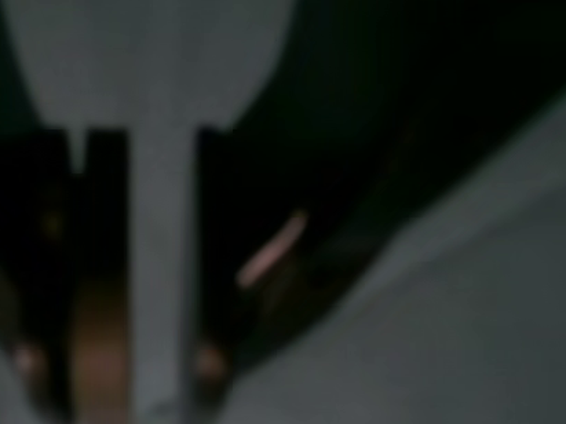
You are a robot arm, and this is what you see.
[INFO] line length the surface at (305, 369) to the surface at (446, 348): 0.035 m.
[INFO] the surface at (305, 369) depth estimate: 0.177 m.
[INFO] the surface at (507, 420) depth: 0.187 m.
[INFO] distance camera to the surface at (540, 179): 0.192 m.
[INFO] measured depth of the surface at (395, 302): 0.183 m.
